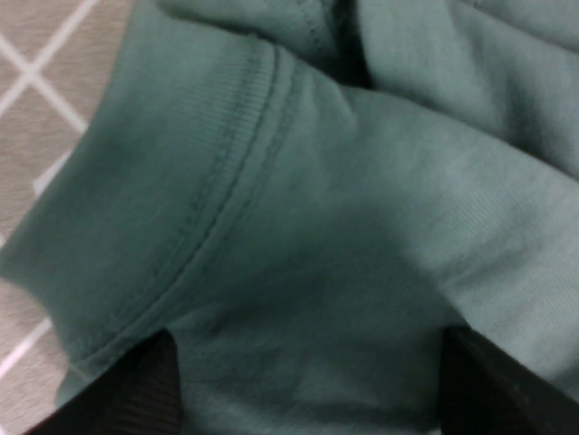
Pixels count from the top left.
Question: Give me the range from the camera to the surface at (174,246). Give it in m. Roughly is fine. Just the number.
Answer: 0.12

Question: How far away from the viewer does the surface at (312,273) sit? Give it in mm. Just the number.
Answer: 120

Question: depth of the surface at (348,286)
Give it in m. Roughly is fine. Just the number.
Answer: 0.12

